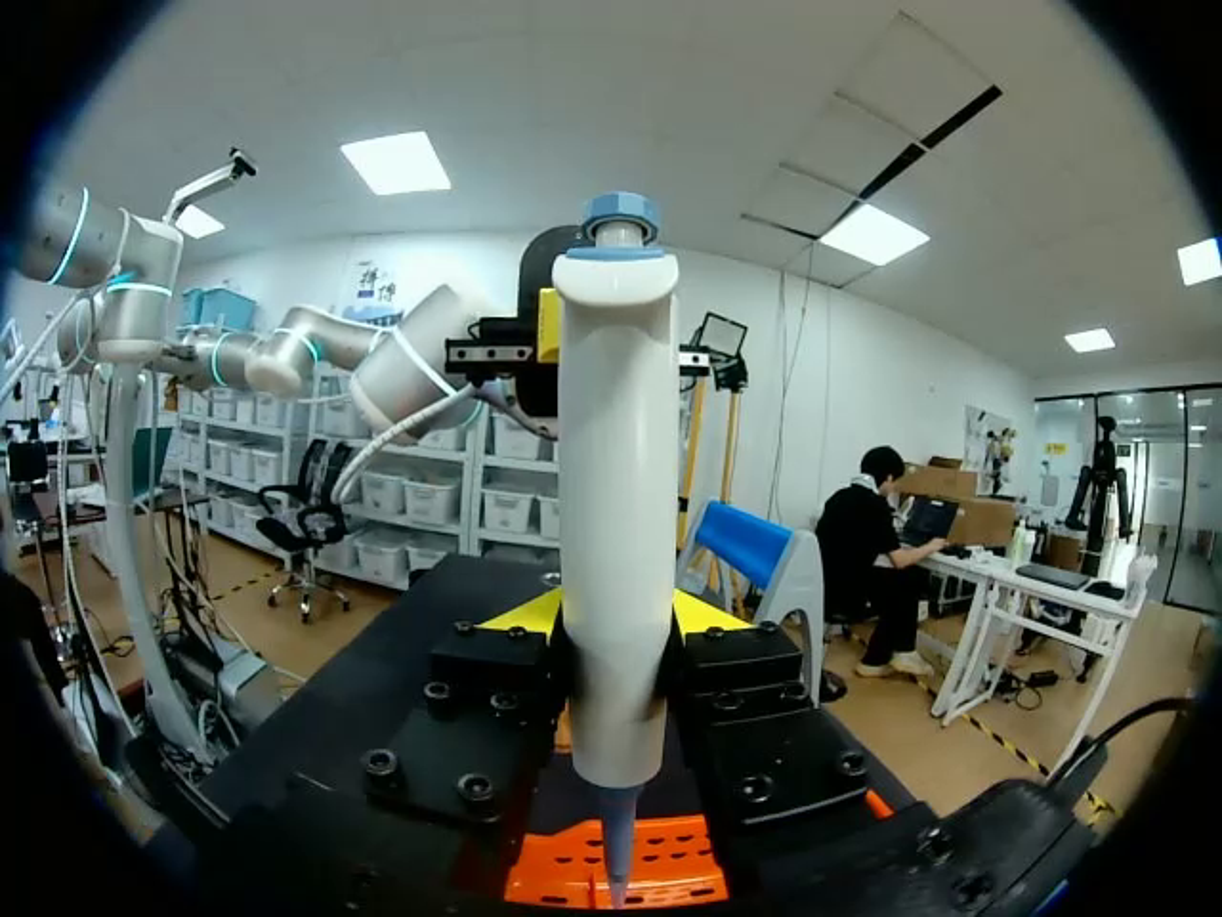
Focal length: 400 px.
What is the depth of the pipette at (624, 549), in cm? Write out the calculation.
Physical size ≈ 2.2 cm
Endpoints: (560, 549), (674, 549)
Apparent size = 674 − 560 = 114 px
Depth = focal length × physical size ÷ apparent size = 400 × 2.2 ÷ 114 = 7.7 cm
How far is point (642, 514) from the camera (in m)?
0.071
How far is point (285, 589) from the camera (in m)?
1.715
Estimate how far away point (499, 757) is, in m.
0.047
